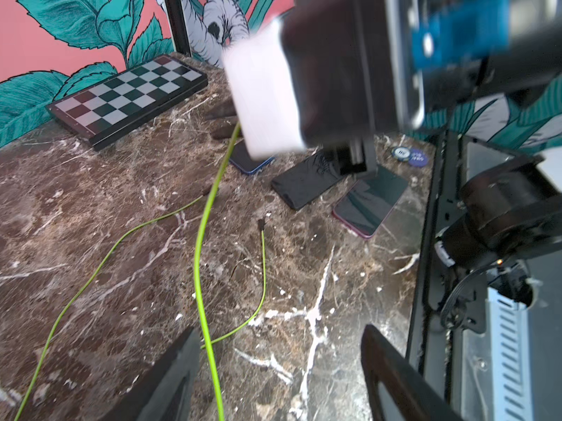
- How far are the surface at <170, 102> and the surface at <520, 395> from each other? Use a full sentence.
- The distance of the surface at <170, 102> from the surface at <520, 395> is about 27.0 inches.
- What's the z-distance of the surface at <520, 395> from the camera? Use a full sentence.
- Looking through the camera, the surface at <520, 395> is about 10.6 inches away.
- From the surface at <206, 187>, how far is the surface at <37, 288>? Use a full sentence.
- The straight-line distance between the surface at <206, 187> and the surface at <37, 288> is 9.5 inches.
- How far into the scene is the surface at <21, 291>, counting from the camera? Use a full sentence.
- The z-distance from the camera to the surface at <21, 291> is 11.3 inches.
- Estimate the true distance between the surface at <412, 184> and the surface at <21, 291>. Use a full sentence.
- A straight line from the surface at <412, 184> to the surface at <21, 291> would be 23.4 inches long.
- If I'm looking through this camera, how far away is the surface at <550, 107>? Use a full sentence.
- From the lens, the surface at <550, 107> is about 17.2 inches away.
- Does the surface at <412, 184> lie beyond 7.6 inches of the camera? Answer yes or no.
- yes
